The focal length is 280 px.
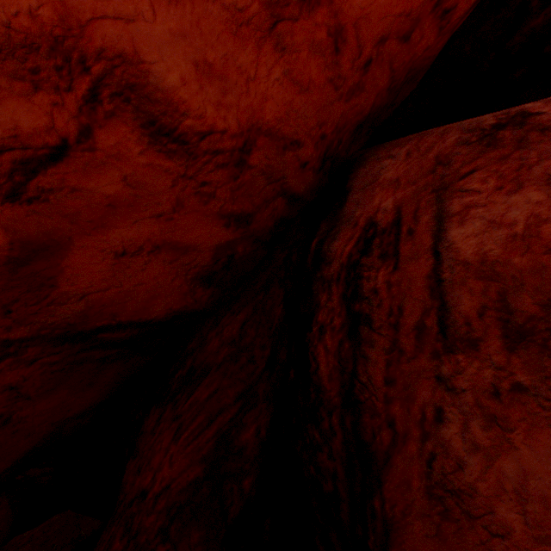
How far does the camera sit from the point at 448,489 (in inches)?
44.1

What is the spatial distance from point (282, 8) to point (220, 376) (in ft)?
9.41

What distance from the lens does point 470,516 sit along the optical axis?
3.43ft

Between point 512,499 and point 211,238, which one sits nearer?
point 512,499

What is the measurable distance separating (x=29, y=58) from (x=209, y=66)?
0.93 m

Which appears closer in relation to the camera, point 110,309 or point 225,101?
point 225,101

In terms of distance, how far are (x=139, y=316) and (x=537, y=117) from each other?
3.85m

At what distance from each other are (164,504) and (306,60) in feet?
12.0

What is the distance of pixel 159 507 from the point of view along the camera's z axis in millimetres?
2225

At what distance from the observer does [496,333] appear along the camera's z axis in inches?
51.2

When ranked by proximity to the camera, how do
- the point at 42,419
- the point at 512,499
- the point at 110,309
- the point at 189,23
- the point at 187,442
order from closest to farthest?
the point at 512,499, the point at 189,23, the point at 187,442, the point at 110,309, the point at 42,419

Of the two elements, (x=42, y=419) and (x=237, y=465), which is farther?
(x=42, y=419)

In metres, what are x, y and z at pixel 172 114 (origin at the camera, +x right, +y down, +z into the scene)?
(-0.68, -1.06, 1.82)

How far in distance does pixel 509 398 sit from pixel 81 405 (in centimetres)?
407

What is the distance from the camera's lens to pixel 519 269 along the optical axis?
1.36 metres

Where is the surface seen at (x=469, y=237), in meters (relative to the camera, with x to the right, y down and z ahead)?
(1.14, -0.23, 1.62)

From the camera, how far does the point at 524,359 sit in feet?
3.91

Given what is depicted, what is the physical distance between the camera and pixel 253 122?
216cm

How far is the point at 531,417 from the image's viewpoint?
1082 millimetres

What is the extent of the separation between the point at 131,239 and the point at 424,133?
308 centimetres

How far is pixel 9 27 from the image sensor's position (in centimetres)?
126

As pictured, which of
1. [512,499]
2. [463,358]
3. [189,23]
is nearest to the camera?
[512,499]

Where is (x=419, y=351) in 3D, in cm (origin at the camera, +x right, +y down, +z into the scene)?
(77, 40, 146)
